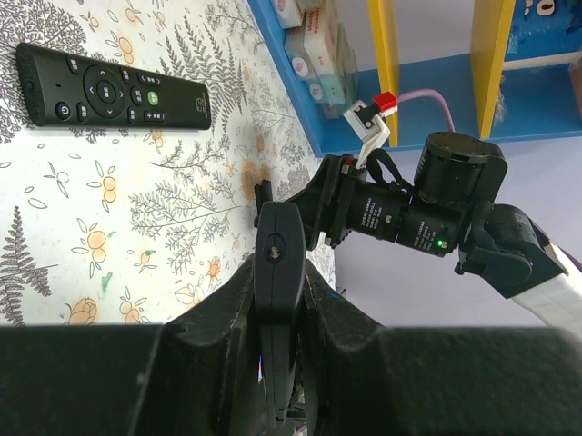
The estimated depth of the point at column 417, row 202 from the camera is 347 millimetres.
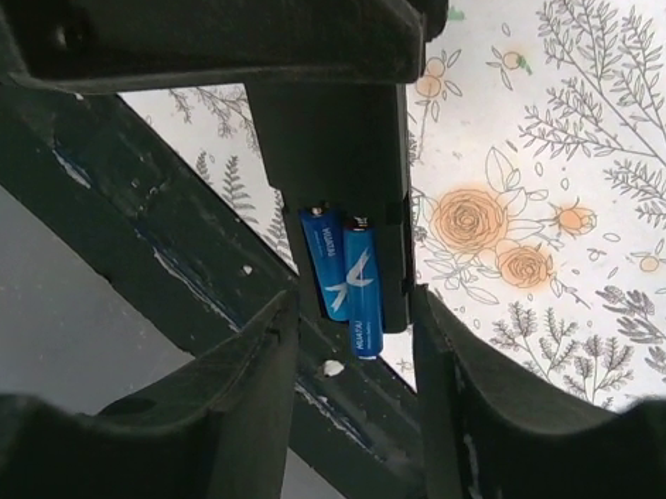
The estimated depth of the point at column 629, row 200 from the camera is 273 millimetres.
